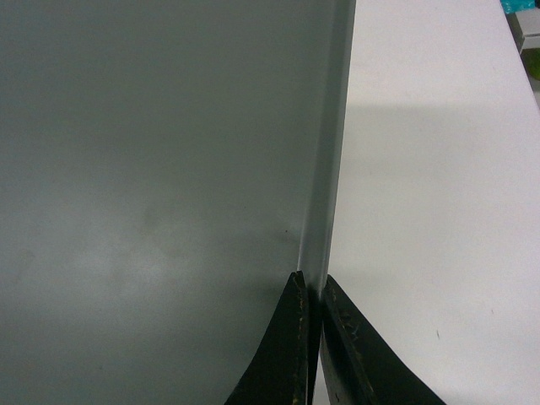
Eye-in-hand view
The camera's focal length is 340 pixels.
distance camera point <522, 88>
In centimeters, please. Roughly 27.7 centimeters from the viewpoint.
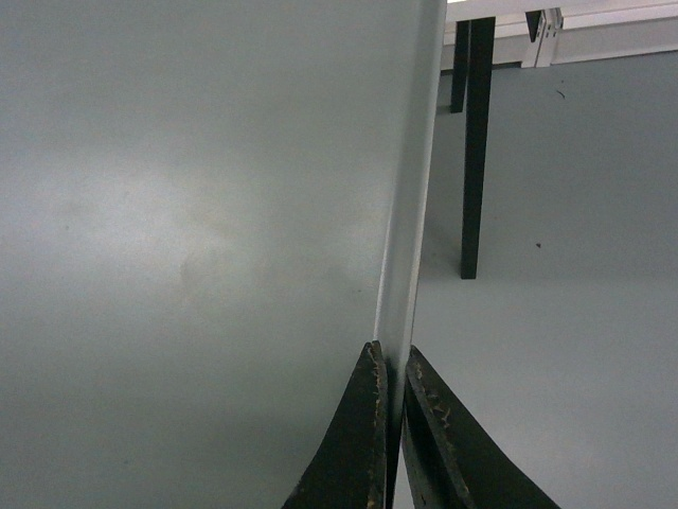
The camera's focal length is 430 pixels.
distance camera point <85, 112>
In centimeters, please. Roughly 13.9 centimeters from the viewpoint.
